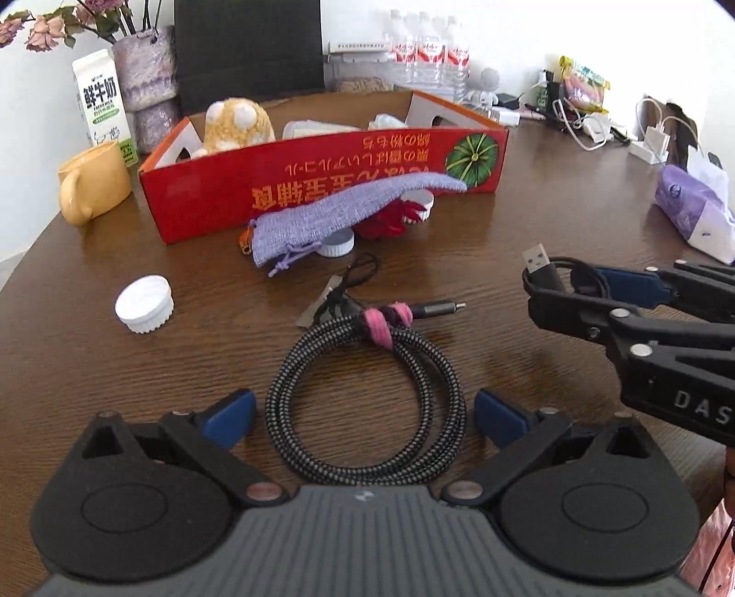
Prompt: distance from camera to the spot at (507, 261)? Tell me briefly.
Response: From the lens, the spot at (507, 261) is about 240 millimetres away.

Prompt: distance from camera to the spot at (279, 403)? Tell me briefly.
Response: From the lens, the spot at (279, 403) is about 143 millimetres away.

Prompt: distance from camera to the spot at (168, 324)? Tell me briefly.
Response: From the lens, the spot at (168, 324) is about 195 millimetres away.

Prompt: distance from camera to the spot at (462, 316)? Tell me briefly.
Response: From the lens, the spot at (462, 316) is about 200 millimetres away.

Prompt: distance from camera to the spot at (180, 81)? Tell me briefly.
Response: From the lens, the spot at (180, 81) is about 435 millimetres away.

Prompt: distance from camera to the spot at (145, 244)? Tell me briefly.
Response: From the lens, the spot at (145, 244) is about 268 millimetres away.

